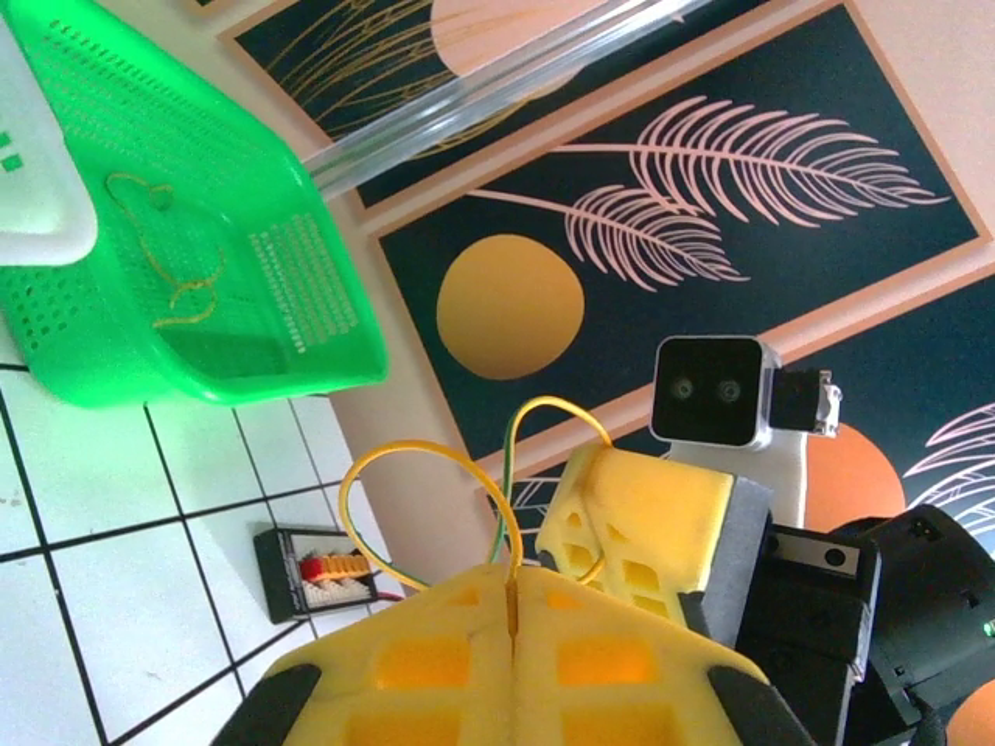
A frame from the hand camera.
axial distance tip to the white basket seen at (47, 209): 19.7 cm
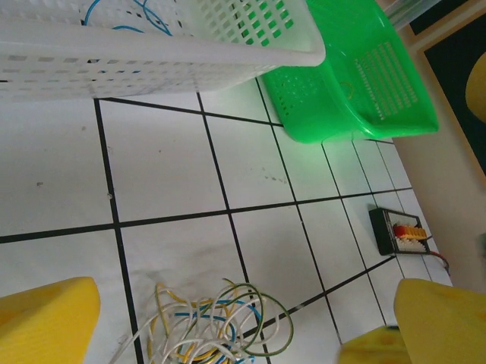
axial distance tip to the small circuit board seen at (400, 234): 29.0 cm
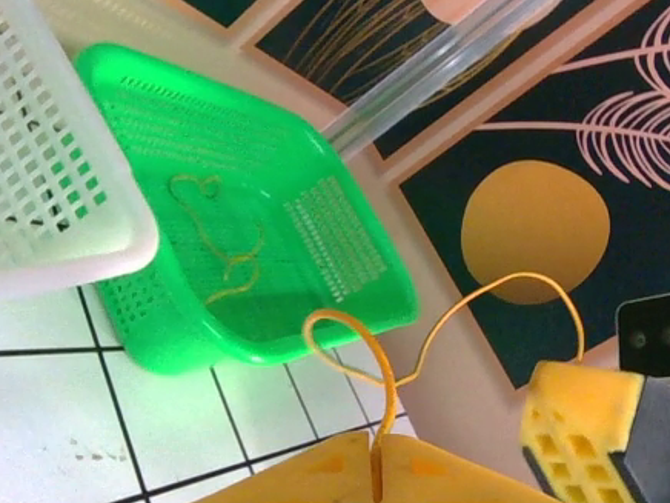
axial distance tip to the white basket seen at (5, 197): 26.6 cm
